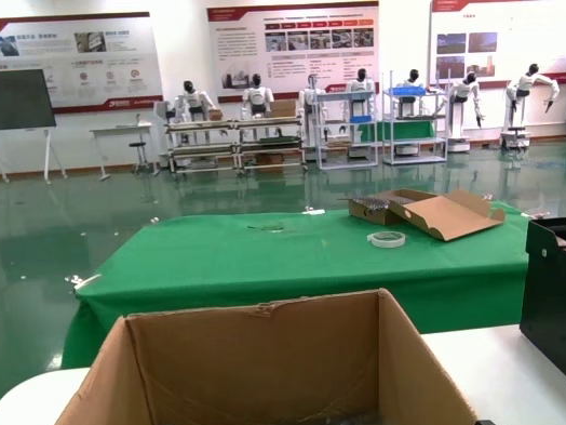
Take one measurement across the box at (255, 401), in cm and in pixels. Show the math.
Actual size ≈ 25.2 cm
Opposite edges: (71, 401), (466, 403)
Apparent size = sqrt((466 - 71)^2 + (403 - 401)^2) = 395 px
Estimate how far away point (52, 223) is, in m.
4.56
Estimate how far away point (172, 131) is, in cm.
638.0
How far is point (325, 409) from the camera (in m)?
0.44
